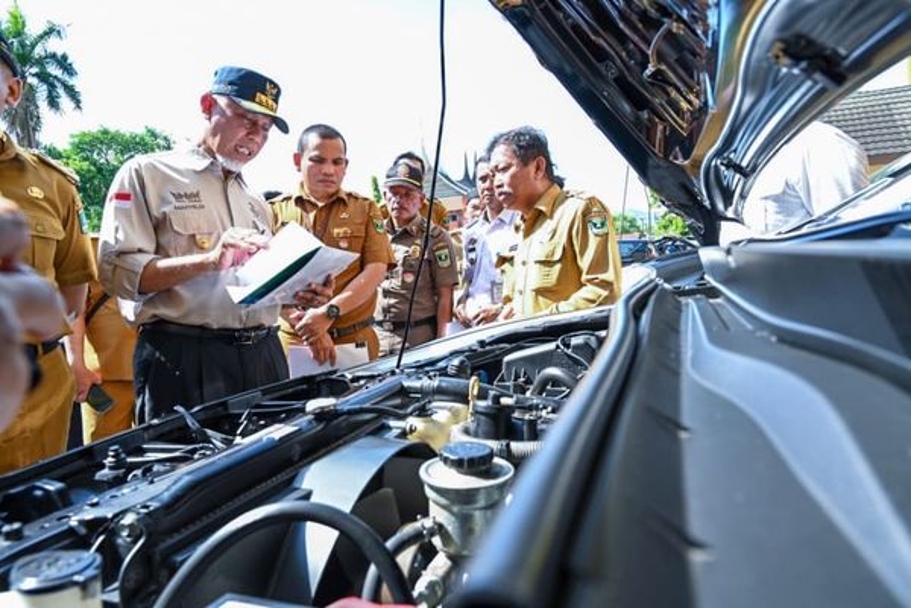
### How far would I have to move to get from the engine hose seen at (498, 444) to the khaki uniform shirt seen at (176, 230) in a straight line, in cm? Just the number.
130

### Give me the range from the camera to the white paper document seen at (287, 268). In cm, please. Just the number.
182

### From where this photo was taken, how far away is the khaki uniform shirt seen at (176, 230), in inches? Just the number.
85

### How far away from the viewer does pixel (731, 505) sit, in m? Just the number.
0.76

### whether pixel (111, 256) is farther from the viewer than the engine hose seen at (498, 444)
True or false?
true

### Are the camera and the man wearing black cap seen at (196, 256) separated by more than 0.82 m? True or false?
true

